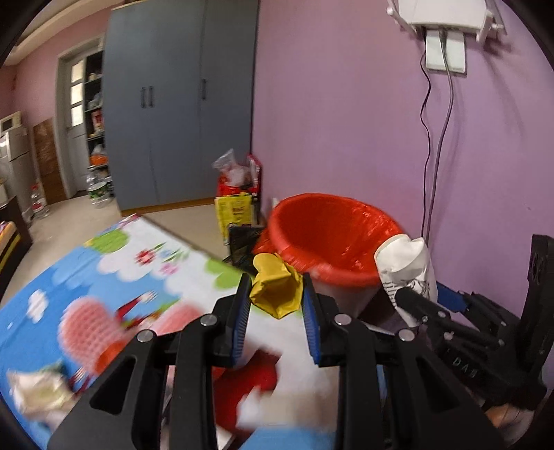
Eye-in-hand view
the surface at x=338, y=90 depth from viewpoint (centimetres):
49.9
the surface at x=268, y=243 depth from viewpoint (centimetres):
40.2
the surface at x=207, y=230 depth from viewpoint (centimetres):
148.1
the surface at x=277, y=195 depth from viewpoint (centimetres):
117.7
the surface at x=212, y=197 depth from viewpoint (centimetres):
175.9
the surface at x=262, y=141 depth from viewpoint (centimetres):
132.9
